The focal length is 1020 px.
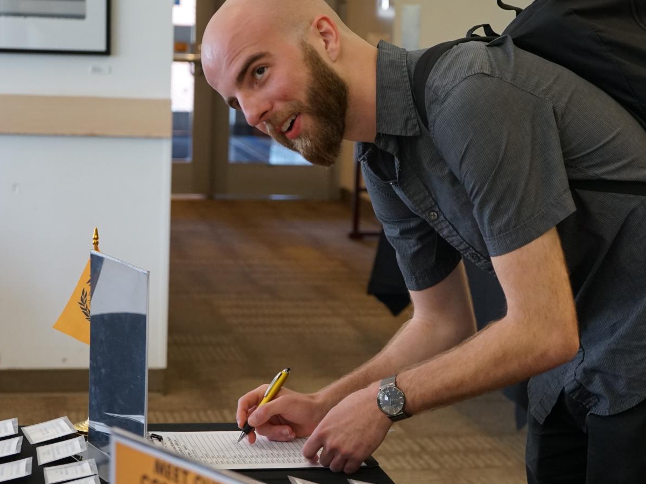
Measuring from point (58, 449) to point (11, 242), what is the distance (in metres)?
2.76

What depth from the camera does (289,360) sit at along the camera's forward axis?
184 inches

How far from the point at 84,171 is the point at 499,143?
119 inches

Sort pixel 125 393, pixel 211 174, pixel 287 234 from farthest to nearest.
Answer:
1. pixel 211 174
2. pixel 287 234
3. pixel 125 393

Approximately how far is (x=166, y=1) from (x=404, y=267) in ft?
8.54

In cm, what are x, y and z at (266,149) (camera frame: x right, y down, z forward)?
(-53, -88, 981)

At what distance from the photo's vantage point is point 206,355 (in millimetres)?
4737

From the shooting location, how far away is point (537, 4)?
1550 mm

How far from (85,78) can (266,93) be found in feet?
9.12

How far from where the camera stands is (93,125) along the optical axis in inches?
158

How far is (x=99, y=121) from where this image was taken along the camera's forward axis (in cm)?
402

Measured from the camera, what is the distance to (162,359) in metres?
4.14

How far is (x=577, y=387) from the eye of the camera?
1545 millimetres

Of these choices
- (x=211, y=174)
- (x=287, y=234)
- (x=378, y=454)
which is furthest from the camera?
(x=211, y=174)

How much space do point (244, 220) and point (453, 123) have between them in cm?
737

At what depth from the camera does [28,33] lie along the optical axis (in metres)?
3.98

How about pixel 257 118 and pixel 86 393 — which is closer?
pixel 257 118

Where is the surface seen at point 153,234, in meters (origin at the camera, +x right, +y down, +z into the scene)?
(-0.67, -0.03, 4.13)

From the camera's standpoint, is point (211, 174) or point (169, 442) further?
point (211, 174)

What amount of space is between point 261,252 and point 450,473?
13.3 ft

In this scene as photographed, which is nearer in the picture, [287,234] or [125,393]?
[125,393]

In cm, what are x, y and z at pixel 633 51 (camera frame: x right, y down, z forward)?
(45, -28, 146)

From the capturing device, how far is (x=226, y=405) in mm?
4007
